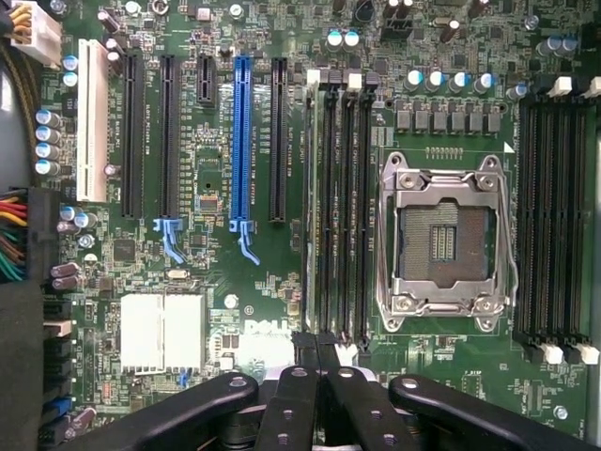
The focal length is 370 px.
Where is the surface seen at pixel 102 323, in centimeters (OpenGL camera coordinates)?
(-11.3, -5.4, -21.0)

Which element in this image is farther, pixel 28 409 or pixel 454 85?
pixel 454 85

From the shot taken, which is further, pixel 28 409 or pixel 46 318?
pixel 46 318

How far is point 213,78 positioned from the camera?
205mm

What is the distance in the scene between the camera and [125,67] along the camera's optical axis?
0.657 feet

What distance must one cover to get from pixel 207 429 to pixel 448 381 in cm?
17.1

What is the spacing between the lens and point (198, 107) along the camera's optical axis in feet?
0.689

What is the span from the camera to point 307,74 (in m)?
0.194

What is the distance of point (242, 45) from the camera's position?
21.0 centimetres

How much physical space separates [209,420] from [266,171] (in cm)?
14.5

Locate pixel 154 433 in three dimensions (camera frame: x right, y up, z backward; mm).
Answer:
(-31, -43, -77)

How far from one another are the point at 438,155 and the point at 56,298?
0.234m

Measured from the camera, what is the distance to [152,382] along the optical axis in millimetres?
212

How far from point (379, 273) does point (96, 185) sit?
0.537 ft

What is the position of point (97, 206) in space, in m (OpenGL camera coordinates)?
(-0.115, 0.013, -0.209)

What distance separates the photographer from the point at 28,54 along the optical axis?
19.3 centimetres

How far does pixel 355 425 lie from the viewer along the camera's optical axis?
3.19 inches

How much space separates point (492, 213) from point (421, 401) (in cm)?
15.3

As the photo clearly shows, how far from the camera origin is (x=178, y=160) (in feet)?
0.690

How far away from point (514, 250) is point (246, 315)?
160 millimetres
